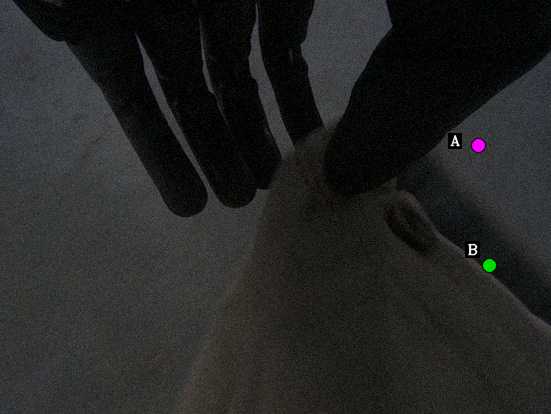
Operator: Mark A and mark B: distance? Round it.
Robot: 11 inches
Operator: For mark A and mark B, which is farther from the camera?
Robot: mark A
